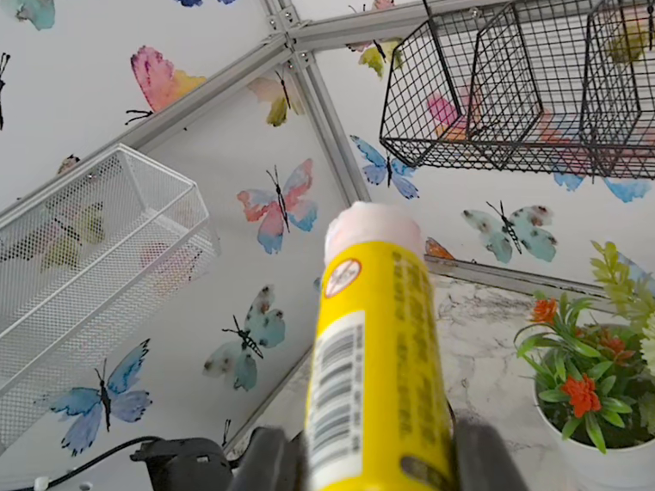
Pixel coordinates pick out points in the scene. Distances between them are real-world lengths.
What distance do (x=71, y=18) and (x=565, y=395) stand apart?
646mm

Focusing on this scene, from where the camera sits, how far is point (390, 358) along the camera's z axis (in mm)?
97

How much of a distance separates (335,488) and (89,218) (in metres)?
0.708

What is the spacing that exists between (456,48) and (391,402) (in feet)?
2.080

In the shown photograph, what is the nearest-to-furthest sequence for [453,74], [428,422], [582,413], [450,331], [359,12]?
1. [428,422]
2. [582,413]
3. [453,74]
4. [359,12]
5. [450,331]

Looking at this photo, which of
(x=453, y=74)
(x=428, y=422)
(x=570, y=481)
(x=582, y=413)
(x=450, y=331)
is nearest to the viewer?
(x=428, y=422)

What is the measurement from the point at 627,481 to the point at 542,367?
0.347 feet

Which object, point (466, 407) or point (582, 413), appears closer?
point (582, 413)

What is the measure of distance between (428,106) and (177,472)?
53.7cm

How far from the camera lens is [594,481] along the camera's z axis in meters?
0.526

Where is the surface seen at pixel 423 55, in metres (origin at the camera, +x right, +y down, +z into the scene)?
(0.127, -0.230, 0.713)

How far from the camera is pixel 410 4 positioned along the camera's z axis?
67.8cm

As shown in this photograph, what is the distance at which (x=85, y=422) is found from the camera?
774mm

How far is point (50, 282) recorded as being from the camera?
2.323 ft

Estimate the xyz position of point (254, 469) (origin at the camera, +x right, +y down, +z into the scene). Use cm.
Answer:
(-1.0, 2.9, 9.1)

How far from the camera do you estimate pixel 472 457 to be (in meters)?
0.081

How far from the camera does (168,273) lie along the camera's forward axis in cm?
62.2

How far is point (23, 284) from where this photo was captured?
68.8cm

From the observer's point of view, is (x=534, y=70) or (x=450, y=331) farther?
(x=450, y=331)

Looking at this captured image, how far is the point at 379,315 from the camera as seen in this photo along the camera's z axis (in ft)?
0.346

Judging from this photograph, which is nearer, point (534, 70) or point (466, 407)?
point (534, 70)

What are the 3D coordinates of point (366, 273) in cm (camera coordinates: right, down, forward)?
(0.8, 0.4, 11.6)

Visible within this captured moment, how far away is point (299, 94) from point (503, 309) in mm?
431
